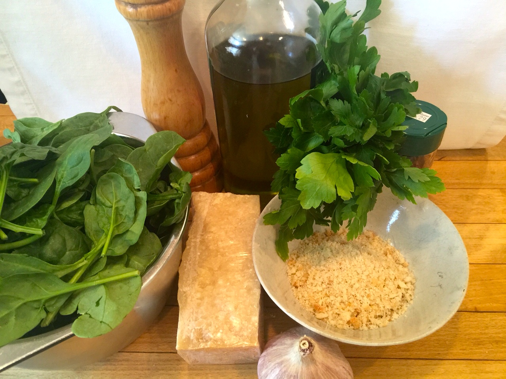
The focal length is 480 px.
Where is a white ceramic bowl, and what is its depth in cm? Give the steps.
Location: (417, 249)
Opposite edges: (257, 274), (468, 265)
Size in the image = sqrt((468 - 257)**2 + (274 - 265)**2) = 211 px
Real size ~ 16.1 cm
Distance = focal length * real size / size in the image = 480 * 16.1 / 211 = 36.6 cm
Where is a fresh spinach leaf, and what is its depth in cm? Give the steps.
Location: (104, 302)
Opposite edges: (72, 331), (137, 271)
Size in the image = sqrt((137 - 72)**2 + (331 - 271)**2) = 88 px
Real size ~ 5.3 cm
Distance = focal length * real size / size in the image = 480 * 5.3 / 88 = 28.9 cm
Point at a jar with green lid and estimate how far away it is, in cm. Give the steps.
Location: (423, 135)
Opposite edges: (414, 166), (432, 104)
Size in the image = sqrt((432 - 414)**2 + (166 - 104)**2) = 65 px
Real size ~ 5.0 cm
Distance = focal length * real size / size in the image = 480 * 5.0 / 65 = 36.9 cm
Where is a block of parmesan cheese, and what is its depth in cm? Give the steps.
Location: (219, 283)
Opposite edges: (218, 363), (222, 193)
Size in the image = sqrt((222 - 218)**2 + (363 - 193)**2) = 170 px
Real size ~ 12.6 cm
Distance = focal length * real size / size in the image = 480 * 12.6 / 170 = 35.6 cm
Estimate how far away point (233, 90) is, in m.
0.392
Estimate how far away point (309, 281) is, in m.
0.368
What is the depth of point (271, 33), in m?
0.374
